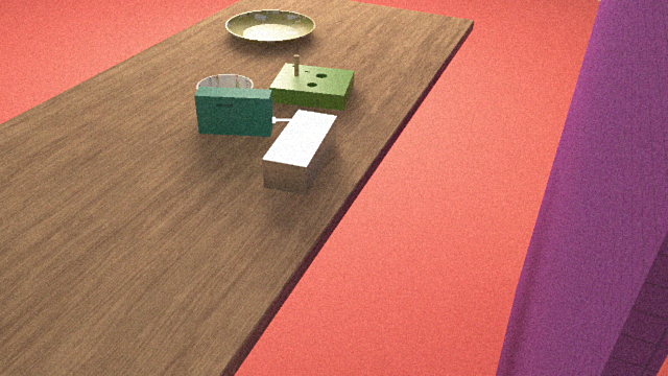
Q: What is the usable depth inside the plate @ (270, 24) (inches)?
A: 0.9 in
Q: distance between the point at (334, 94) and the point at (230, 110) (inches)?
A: 8.5 in
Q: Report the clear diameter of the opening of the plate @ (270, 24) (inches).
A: 8.6 in
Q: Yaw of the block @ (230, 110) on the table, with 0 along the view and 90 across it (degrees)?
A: 89°
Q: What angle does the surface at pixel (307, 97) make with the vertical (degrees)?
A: 1°
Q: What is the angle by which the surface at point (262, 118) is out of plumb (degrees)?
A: 0°
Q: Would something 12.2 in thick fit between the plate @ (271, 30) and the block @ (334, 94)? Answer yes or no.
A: No
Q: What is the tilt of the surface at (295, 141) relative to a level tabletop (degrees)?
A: 0°
